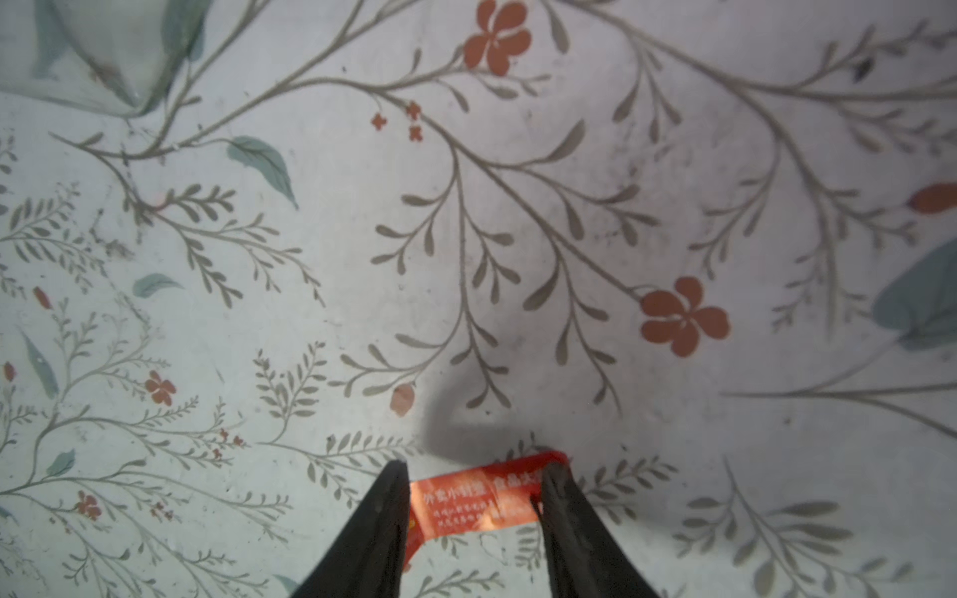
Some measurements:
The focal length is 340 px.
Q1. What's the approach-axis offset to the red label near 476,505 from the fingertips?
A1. 0.5 cm

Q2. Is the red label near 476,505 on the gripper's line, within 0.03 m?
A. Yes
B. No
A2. A. Yes

